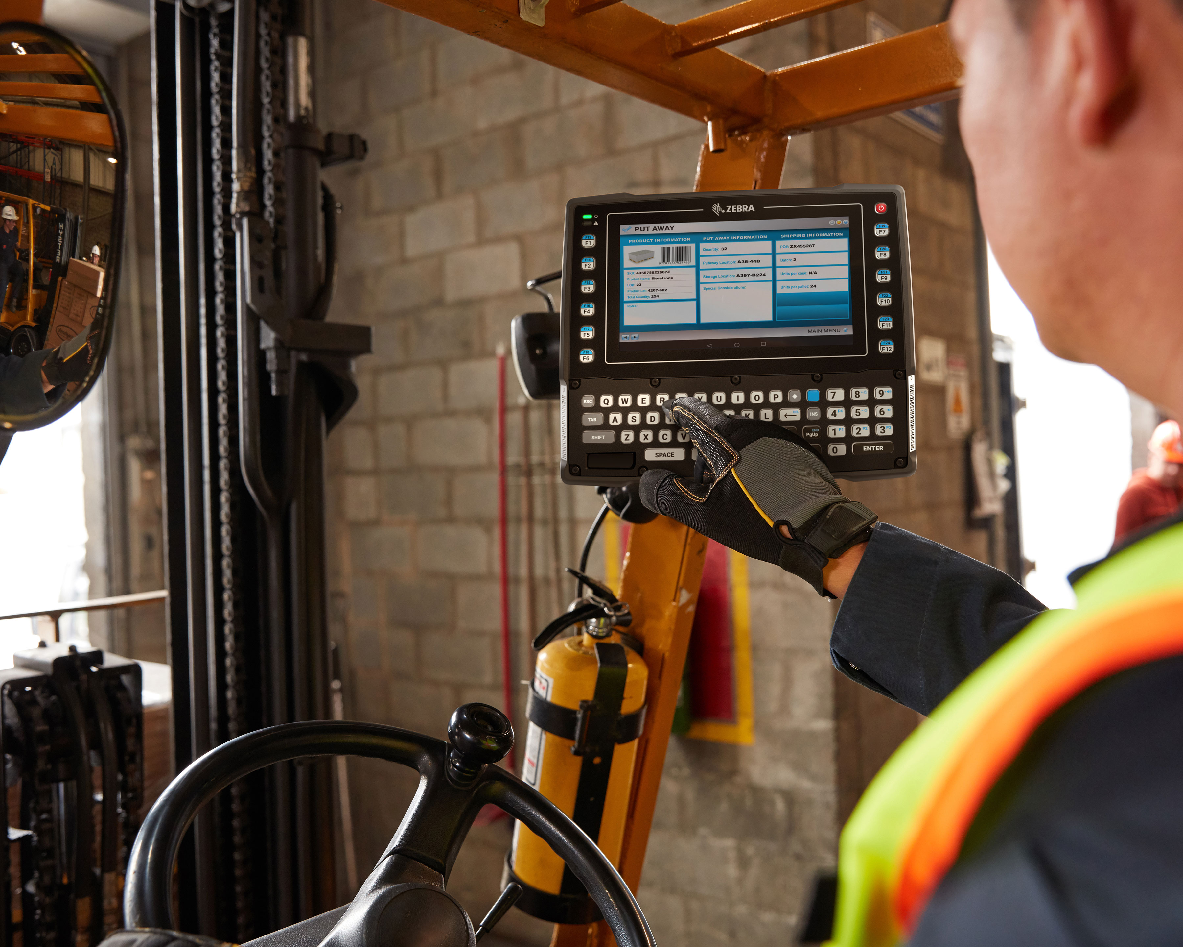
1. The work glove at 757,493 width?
0.1 m
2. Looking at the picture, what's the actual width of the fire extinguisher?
0.1 m
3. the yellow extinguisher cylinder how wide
0.1 m
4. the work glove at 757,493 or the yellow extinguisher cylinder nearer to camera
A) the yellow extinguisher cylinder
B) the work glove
B) the work glove
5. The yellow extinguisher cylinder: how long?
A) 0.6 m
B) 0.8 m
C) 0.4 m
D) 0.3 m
D) 0.3 m
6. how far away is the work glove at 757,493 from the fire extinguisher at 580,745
0.4 m
